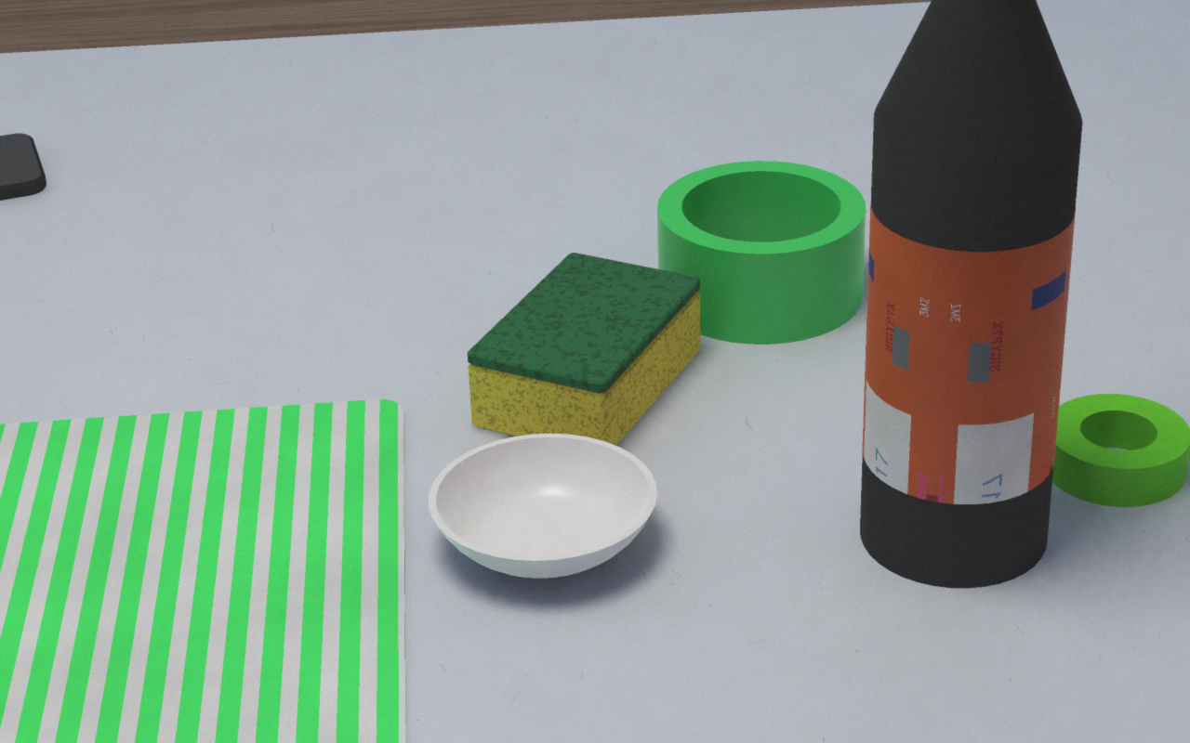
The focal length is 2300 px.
Query: Work out how far the sponge near x=585, y=350 is from the camera's viewpoint. (Unit: cm) A rough figure will do. Reply in plain English.
Result: Along the camera's viewing axis, the sponge near x=585, y=350 is 100 centimeters out.
Query: Give me the range from the camera to the bowl near x=543, y=503. (Unit: cm) A rough figure will do. Reply in plain English.
Result: The bowl near x=543, y=503 sits 96 centimeters from the camera.
Query: The spot at pixel x=358, y=353 from the bowl near x=543, y=503, distance? (Unit: cm) A rough figure will do. Reply in plain English.
Result: From the spot at pixel x=358, y=353 to the bowl near x=543, y=503 it is 16 centimeters.
Query: Is the spot at pixel x=666, y=149 nearer the camera than the spot at pixel x=494, y=386, or is it the reverse? Reply in plain English.
Result: Of the spot at pixel x=666, y=149 and the spot at pixel x=494, y=386, the lower depth value goes to the spot at pixel x=494, y=386.
Query: For my depth test, please say which of the spot at pixel x=664, y=240 and the spot at pixel x=875, y=362 is the farther object. Reply in plain English.
Result: As for the spot at pixel x=664, y=240 and the spot at pixel x=875, y=362, the farther away is the spot at pixel x=664, y=240.
Query: The sponge near x=585, y=350 to the spot at pixel x=861, y=500, how far? (Unit: cm) A rough figure will do. Reply in plain English.
Result: A straight line from the sponge near x=585, y=350 to the spot at pixel x=861, y=500 would be 14 centimeters long.
Query: The spot at pixel x=875, y=362 from the spot at pixel x=494, y=386, distance? (Unit: cm) A rough figure will do. Reply in plain English.
Result: The Euclidean distance from the spot at pixel x=875, y=362 to the spot at pixel x=494, y=386 measures 19 centimeters.
Query: Find the depth of the spot at pixel x=625, y=332. (Unit: cm) A rough figure will do. Reply in plain English.
Result: The spot at pixel x=625, y=332 sits 101 centimeters from the camera.
